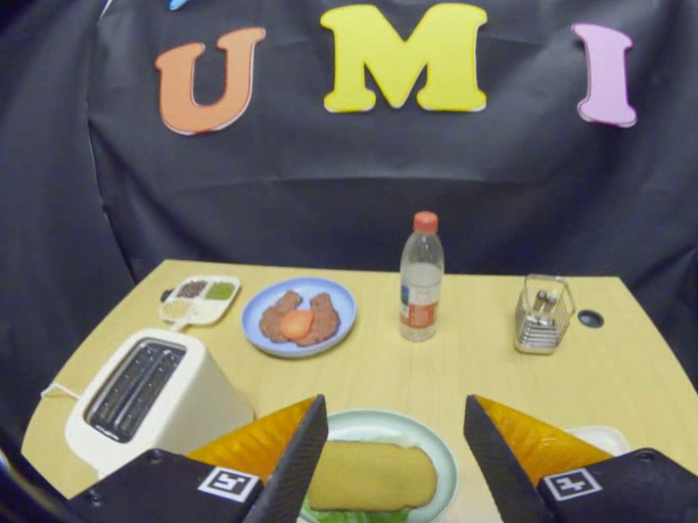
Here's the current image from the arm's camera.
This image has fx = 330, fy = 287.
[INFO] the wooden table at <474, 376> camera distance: 43.1cm
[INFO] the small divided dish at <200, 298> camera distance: 62.0cm
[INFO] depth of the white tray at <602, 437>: 26.4cm
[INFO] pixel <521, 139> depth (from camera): 60.6cm
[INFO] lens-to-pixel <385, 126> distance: 66.8cm
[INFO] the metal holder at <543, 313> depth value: 43.7cm
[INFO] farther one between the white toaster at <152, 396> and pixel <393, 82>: Pixel <393, 82>
